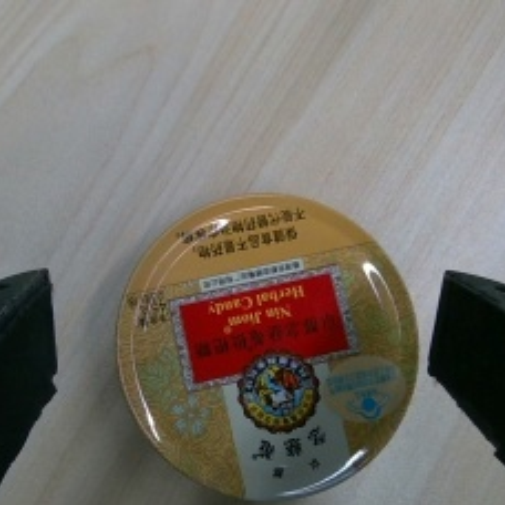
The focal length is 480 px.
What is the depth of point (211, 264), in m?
0.113
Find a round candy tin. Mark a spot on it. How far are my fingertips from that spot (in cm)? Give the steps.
Where the fingertips would meet: pixel (242, 298), depth ≈ 11.4 cm
Round candy tin: pixel (269, 326), depth ≈ 11.1 cm
Ahead = object depth - fingertip depth = 11.1 - 11.4 = -0.3 cm
Right of the fingertips ≈ 0.6 cm
Down from the fingertips ≈ 0.6 cm
Total distance = √(ahead² + right² + down²) = √((-0.3)² + 0.6² + 0.6²) = 0.9 cm
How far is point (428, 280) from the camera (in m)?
0.137
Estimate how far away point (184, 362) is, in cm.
10.9
